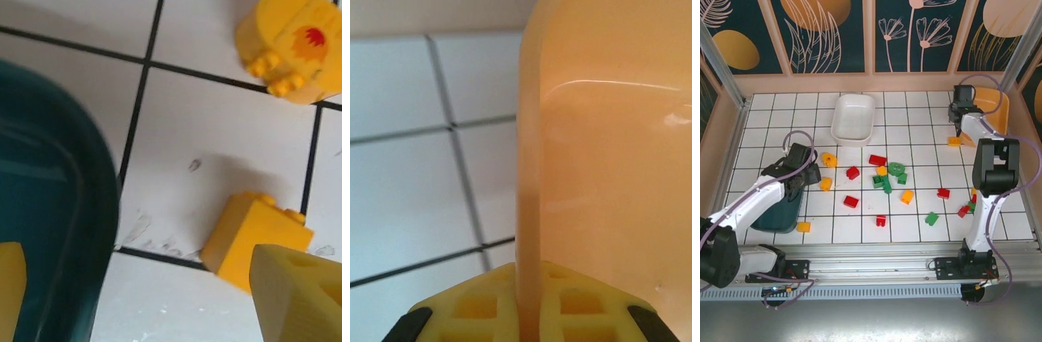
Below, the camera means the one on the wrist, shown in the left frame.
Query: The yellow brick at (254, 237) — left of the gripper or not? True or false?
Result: false
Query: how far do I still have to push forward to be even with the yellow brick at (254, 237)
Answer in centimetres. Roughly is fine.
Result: approximately 5 centimetres
